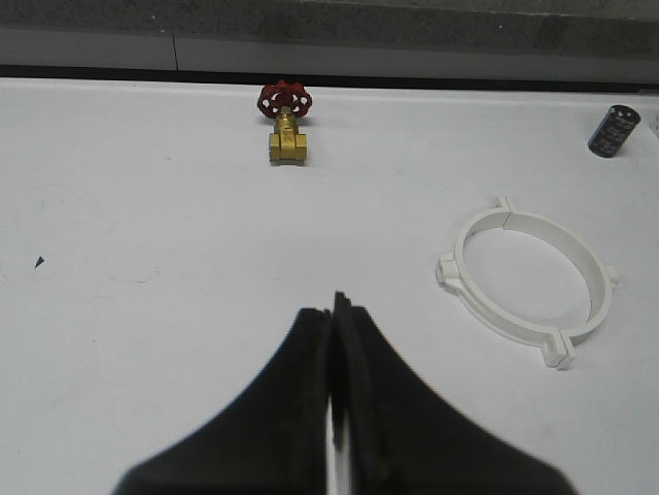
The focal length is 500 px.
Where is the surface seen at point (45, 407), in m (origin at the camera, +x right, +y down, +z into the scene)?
(-0.173, 0.112, 0.310)

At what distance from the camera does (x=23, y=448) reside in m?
0.295

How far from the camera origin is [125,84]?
1.705ft

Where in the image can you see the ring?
[530, 285]

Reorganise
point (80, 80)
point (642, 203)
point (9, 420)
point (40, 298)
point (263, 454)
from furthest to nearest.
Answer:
1. point (80, 80)
2. point (642, 203)
3. point (40, 298)
4. point (9, 420)
5. point (263, 454)

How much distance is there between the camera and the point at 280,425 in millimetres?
70

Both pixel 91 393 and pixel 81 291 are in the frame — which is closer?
pixel 91 393

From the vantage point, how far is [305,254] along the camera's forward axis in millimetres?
404

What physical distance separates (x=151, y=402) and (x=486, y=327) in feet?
0.781

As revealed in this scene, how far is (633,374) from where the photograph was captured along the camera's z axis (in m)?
0.363

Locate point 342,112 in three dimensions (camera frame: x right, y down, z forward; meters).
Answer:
(0.012, -0.116, 0.526)

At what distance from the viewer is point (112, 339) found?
0.343m

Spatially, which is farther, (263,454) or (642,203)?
(642,203)

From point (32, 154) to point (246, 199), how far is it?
0.627 feet

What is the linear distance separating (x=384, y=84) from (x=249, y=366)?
35.8 cm

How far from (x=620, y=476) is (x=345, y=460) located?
12.33 inches

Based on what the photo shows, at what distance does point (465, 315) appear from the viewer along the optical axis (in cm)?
38.2

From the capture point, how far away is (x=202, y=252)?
1.298 feet
